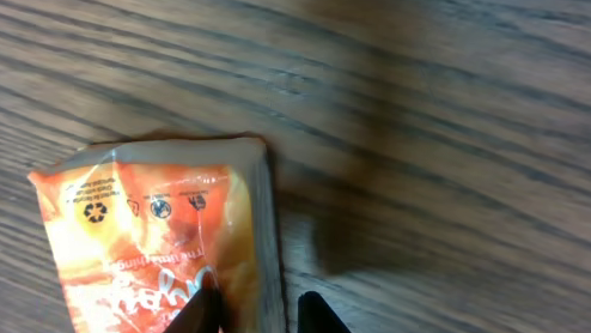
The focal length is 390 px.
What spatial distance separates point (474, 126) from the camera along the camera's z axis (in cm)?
8.9

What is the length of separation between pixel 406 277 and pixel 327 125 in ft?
0.15

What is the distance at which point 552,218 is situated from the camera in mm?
94

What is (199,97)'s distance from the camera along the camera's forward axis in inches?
3.75

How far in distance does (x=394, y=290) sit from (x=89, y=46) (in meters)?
0.10

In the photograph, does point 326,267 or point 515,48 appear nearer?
point 515,48

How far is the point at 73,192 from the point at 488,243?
0.10m

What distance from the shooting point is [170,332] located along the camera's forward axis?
68 millimetres

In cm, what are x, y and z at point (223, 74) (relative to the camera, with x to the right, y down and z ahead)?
(-1.8, -2.2, 9.3)

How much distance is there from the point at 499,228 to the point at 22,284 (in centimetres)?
14.6

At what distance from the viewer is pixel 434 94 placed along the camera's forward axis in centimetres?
8.8

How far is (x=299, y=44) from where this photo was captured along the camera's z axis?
0.09 m

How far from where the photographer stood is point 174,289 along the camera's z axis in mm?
92

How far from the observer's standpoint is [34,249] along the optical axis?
0.388 feet

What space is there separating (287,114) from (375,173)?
0.083 ft

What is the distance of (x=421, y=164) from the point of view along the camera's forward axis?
9.3 cm

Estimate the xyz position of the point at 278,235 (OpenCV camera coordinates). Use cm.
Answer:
(-0.5, 1.8, 10.4)

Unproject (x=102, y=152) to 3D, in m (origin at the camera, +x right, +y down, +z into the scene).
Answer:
(-0.049, -0.003, 0.094)

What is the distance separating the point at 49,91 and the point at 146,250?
0.05 meters
